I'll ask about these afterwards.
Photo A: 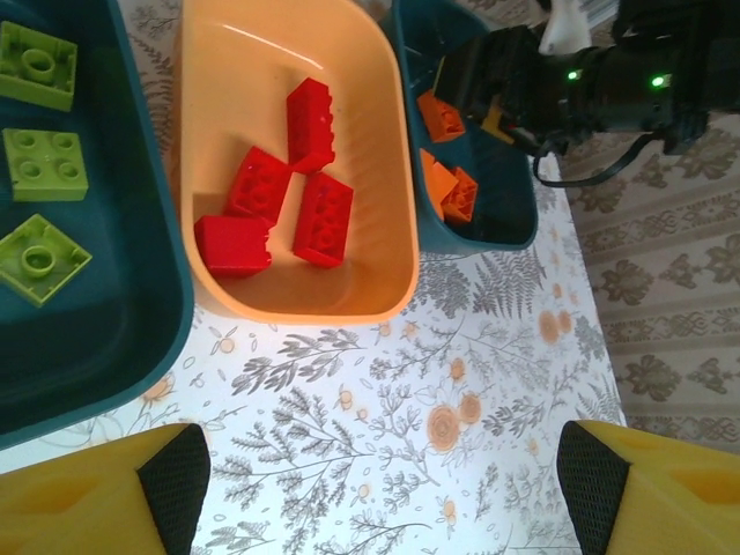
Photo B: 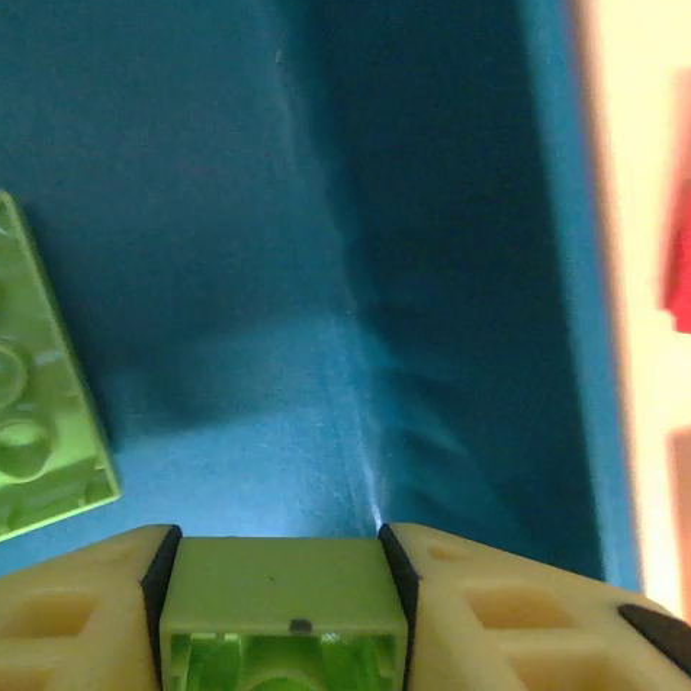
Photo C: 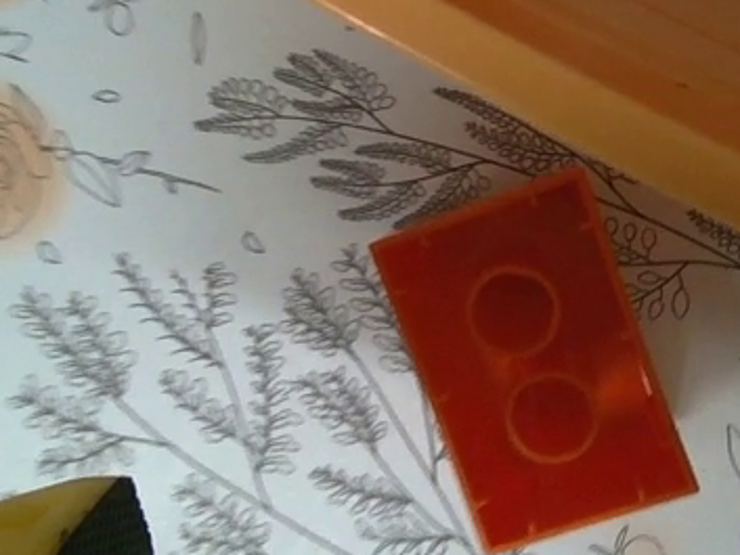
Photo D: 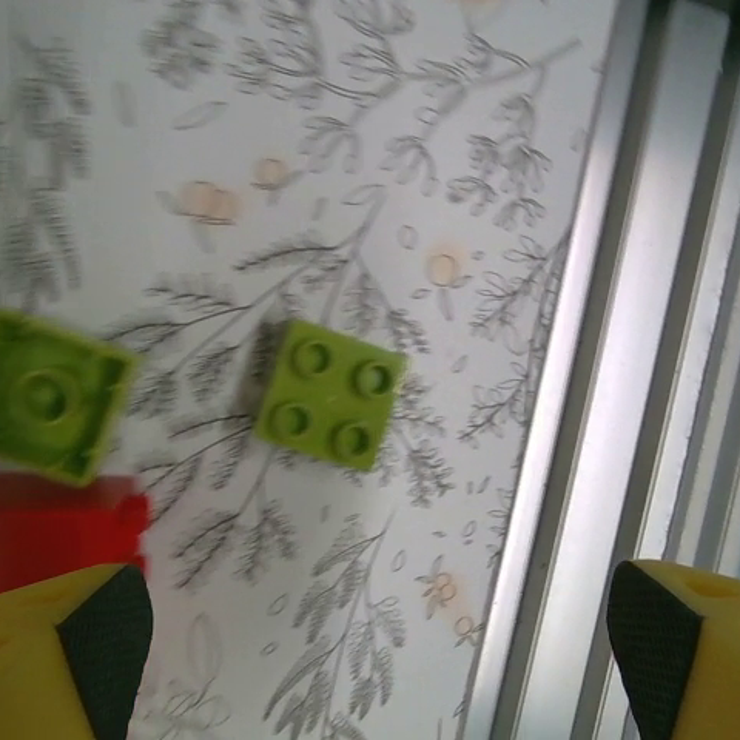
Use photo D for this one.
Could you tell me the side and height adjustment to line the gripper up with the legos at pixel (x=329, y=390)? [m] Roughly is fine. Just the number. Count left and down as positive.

0.01, 0.00

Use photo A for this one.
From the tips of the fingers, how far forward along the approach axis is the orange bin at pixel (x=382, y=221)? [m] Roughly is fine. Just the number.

0.25

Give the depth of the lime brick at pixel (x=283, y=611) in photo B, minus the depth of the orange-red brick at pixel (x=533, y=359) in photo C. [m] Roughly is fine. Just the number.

-0.04

